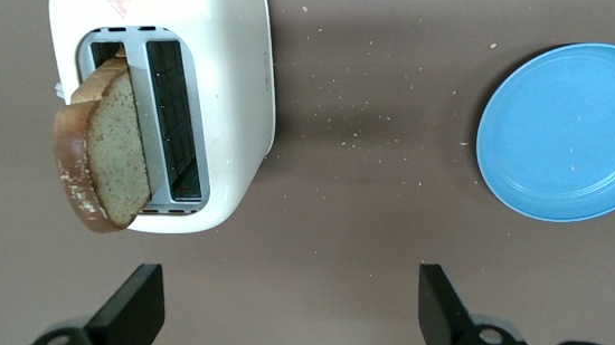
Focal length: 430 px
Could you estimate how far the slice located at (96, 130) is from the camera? 26.7 cm
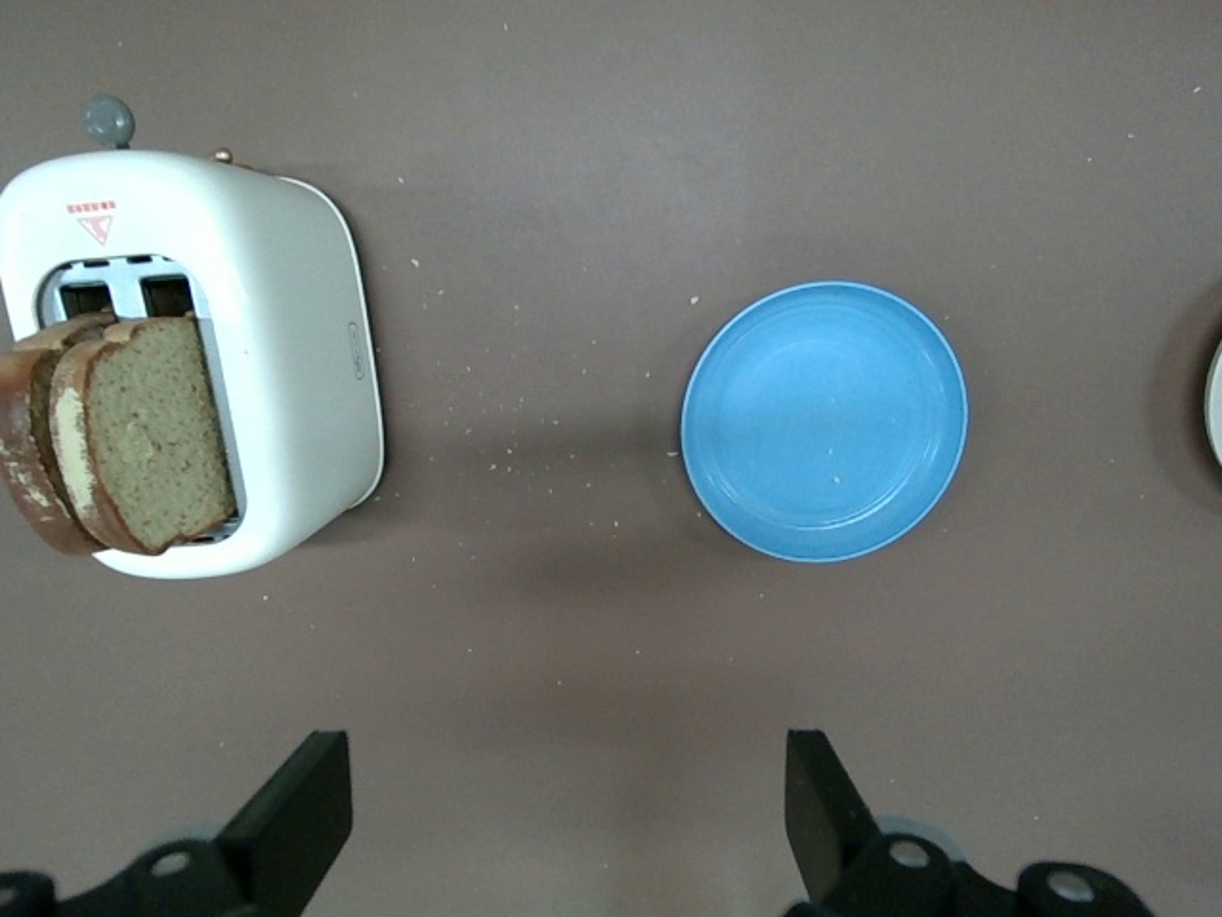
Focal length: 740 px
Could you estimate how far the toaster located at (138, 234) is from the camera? 35.9 cm
